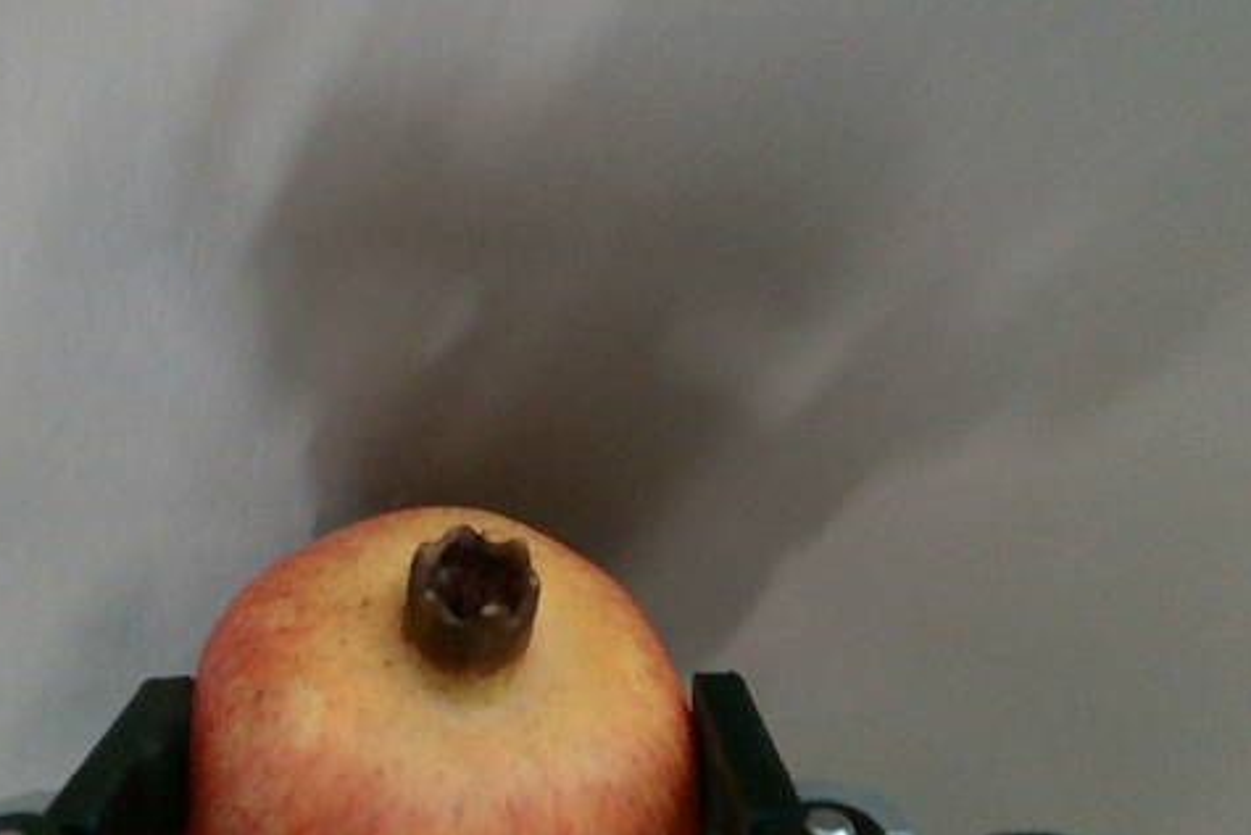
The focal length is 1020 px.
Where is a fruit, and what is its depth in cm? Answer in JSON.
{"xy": [443, 773], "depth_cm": 11.9}
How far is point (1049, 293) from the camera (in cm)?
15.6
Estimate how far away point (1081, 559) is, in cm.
17.4
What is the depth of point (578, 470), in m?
0.169
